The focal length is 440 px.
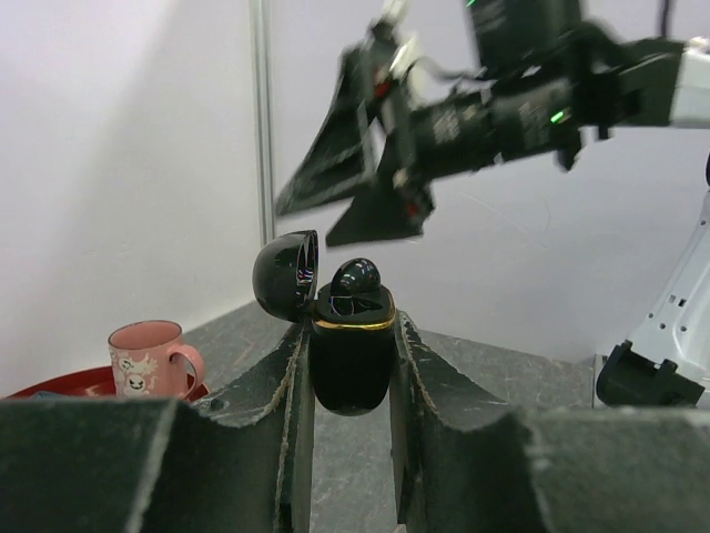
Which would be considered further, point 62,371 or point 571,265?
point 571,265

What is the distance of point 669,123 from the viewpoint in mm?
304

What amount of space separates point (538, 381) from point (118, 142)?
2.570 feet

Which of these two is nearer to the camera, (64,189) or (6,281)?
(6,281)

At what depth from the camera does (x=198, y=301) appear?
2.963ft

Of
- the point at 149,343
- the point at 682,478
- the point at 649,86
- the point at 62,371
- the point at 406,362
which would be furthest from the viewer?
the point at 62,371

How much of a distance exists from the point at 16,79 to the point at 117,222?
23.6 centimetres

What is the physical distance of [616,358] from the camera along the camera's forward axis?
469 millimetres

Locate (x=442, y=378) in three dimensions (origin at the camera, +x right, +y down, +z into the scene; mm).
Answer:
(17, 23, 91)

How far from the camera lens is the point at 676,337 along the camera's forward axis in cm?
42.9

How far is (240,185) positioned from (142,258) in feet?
0.910

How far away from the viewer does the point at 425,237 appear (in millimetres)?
868

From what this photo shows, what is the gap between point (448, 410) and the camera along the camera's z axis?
0.232ft

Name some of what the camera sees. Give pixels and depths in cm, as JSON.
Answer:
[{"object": "glossy earbud", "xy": [357, 280], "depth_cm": 13.1}]

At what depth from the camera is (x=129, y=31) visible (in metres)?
0.692

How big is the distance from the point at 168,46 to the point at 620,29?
2.413 ft

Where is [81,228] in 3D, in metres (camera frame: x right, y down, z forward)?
(-0.437, -0.063, 0.672)

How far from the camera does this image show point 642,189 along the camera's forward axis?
0.682 metres
